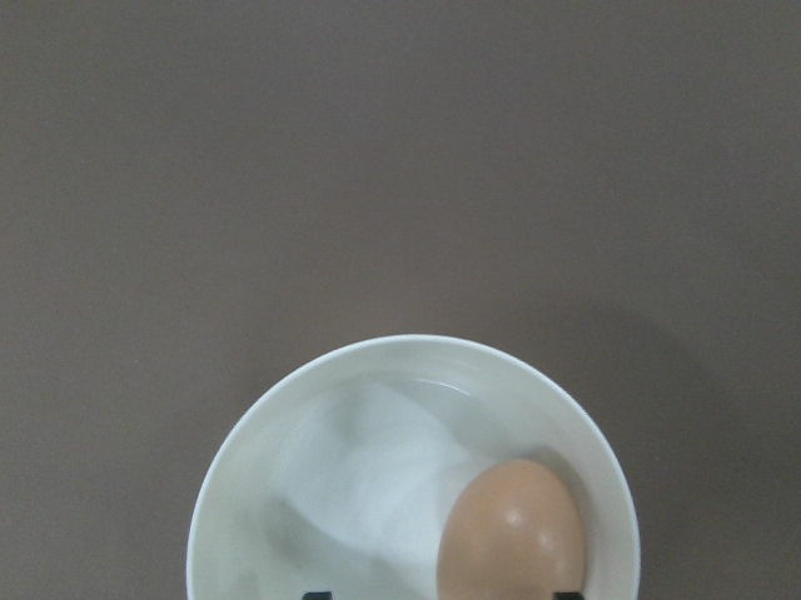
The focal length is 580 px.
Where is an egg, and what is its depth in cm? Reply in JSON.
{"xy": [513, 528], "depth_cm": 16.2}
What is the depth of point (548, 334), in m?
0.200
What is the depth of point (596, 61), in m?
0.205
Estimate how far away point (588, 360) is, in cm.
20.0
